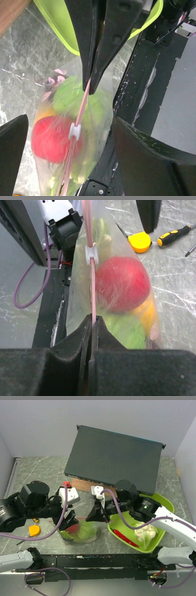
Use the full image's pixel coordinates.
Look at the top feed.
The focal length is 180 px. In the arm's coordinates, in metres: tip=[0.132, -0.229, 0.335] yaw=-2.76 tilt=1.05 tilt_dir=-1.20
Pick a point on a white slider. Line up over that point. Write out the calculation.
White slider: at (74, 130)
Spot straight below the gripper: (73, 124)
Gap right in the picture ≈ 0.004 m
Gap up in the picture ≈ -0.010 m
Picture right, in the arm's axes = (cos(yaw), sin(yaw)) = (cos(-2.76), sin(-2.76)) = (-0.928, -0.372)
Picture up, in the arm's axes = (-sin(yaw), cos(yaw)) = (0.372, -0.928)
Move = gap right × picture right + gap up × picture up = 0.004 × (-0.928, -0.372) + (-0.010) × (0.372, -0.928) = (-0.007, 0.008) m
Goal = tip + move = (0.132, -0.229) + (-0.007, 0.008) = (0.125, -0.221) m
Distance to move = √((-0.007)² + 0.008²) = 0.011 m
Lined up already (within 0.02 m)? 0.011 < 0.02, so yes
